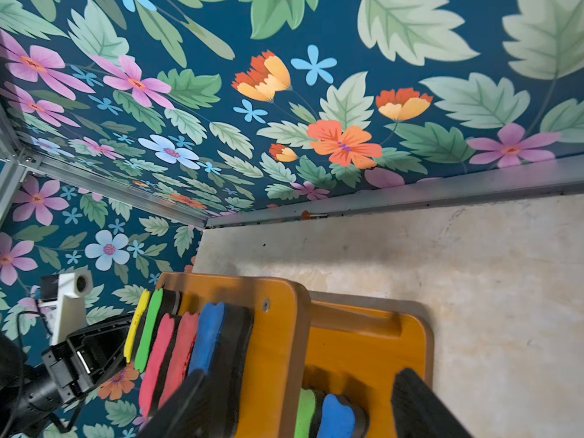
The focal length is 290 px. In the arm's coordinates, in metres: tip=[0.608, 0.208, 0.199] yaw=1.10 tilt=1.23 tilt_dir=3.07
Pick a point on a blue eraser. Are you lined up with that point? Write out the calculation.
Blue eraser: pixel (208, 339)
Spot straight below the gripper: (495, 408)
Gap right in the image ≈ -0.095 m
Gap up in the image ≈ 0.030 m
Image right, in the arm's axes = (cos(yaw), sin(yaw)) = (cos(1.10), sin(1.10)) = (0.454, 0.891)
Image up, in the arm's axes = (-sin(yaw), cos(yaw)) = (-0.891, 0.454)
Move = gap right * image right + gap up * image up = -0.095 * (0.454, 0.891) + 0.030 * (-0.891, 0.454) = (-0.070, -0.071) m
Goal = tip + move = (0.608, 0.208) + (-0.070, -0.071) = (0.538, 0.137) m
Distance to move = sqrt((-0.070)^2 + (-0.071)^2) = 0.100 m
Lined up (within 0.02 m)? 0.100 >= 0.02, so no
